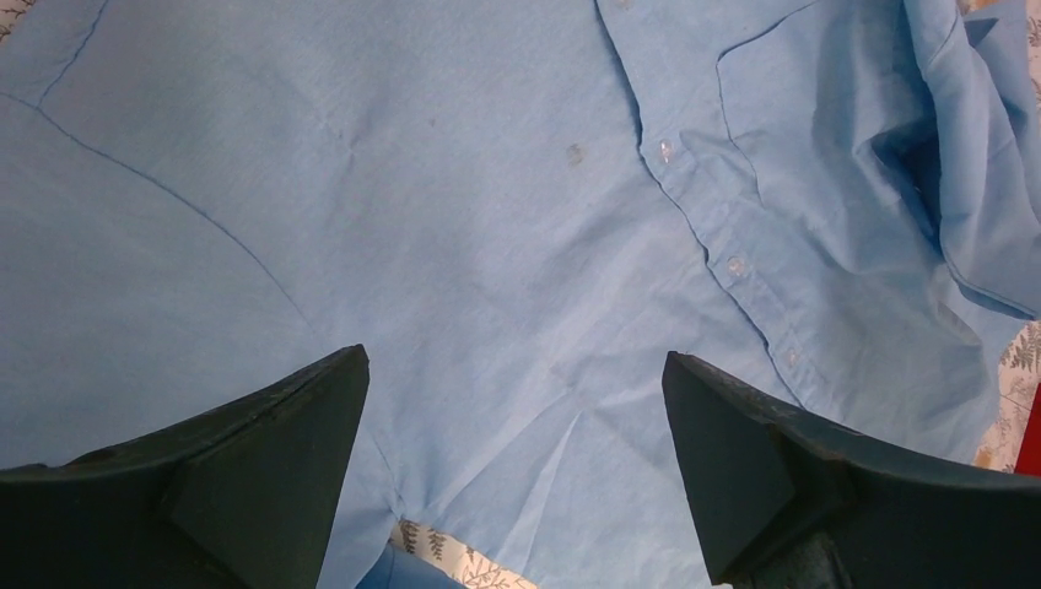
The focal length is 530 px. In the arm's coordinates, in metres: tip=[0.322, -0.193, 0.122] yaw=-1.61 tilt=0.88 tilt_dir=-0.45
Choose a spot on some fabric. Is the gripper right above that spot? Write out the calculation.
Fabric: at (540, 190)
Spot straight below the gripper: (419, 322)
Offset right in the image ≈ 0.064 m
Offset up in the image ≈ 0.064 m
Image right, in the arm's axes = (cos(yaw), sin(yaw)) = (cos(-1.61), sin(-1.61)) = (-0.039, -0.999)
Image up, in the arm's axes = (-sin(yaw), cos(yaw)) = (0.999, -0.039)
Move = offset right × image right + offset up × image up = 0.064 × (-0.039, -0.999) + 0.064 × (0.999, -0.039) = (0.061, -0.066) m
Goal = tip + move = (0.322, -0.193) + (0.061, -0.066) = (0.383, -0.259) m
Length of the move = √(0.061² + (-0.066)²) = 0.090 m
Lined up (within 0.02 m)? 0.090 ≥ 0.02, so no
